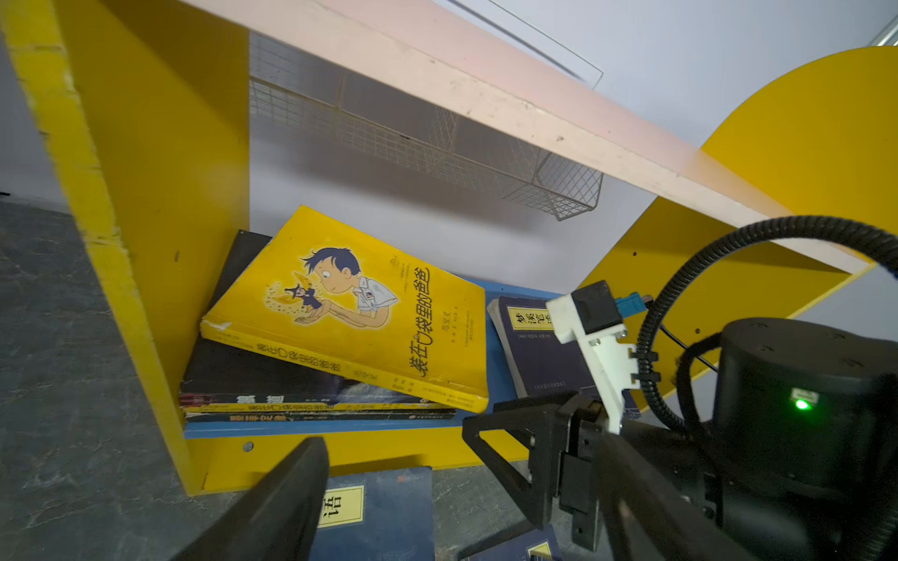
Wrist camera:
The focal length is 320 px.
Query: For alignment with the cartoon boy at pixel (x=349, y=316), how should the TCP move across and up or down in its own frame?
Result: Go 8.6 centimetres left and 5.8 centimetres down.
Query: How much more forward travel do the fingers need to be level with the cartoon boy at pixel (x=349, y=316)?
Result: 15.8 centimetres along the approach axis.
